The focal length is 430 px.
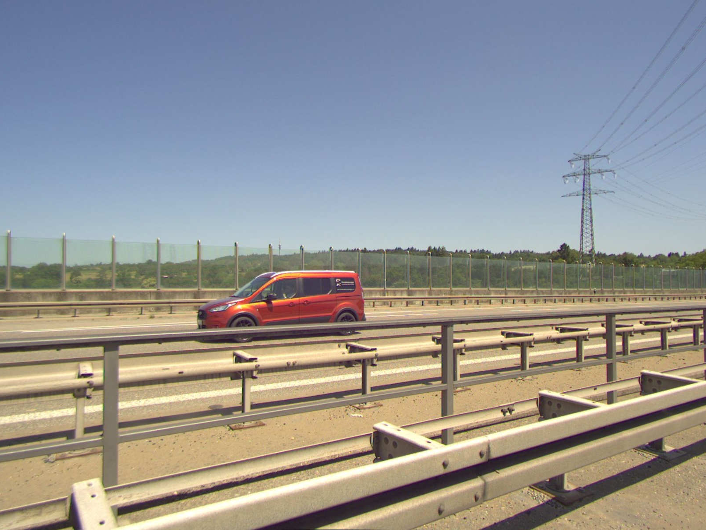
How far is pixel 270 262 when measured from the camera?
80.2 feet

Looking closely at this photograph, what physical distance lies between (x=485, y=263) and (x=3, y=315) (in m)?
29.9

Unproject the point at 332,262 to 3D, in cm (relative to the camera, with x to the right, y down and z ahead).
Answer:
(-130, -14, 2681)

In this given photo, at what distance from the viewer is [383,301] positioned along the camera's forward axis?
13328 mm

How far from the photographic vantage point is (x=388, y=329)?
1331 centimetres

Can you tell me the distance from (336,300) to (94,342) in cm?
617

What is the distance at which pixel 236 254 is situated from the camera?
929 inches

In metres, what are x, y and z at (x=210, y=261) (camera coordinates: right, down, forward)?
(-17.88, -0.39, 53.94)

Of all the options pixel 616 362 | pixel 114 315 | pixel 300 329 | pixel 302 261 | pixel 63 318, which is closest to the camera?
pixel 616 362

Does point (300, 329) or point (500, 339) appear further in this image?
point (300, 329)

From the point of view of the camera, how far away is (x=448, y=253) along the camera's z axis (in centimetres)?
3213

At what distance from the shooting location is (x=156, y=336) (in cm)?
1146

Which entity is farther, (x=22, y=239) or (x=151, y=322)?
(x=22, y=239)

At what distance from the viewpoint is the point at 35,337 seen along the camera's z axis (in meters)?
11.0

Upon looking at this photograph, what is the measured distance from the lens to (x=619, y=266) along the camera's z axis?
45182 millimetres

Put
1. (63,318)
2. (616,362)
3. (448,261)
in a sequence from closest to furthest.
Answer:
(616,362)
(63,318)
(448,261)

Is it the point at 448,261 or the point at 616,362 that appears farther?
the point at 448,261

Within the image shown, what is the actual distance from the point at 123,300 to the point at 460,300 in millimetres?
21767

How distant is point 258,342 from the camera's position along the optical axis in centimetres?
1044

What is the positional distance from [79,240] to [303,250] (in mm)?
11420

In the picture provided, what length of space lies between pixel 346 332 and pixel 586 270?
37.0 metres

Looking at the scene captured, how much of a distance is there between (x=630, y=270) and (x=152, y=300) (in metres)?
46.4

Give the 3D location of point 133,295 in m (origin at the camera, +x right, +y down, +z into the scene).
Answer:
(-10.60, 1.43, 20.63)
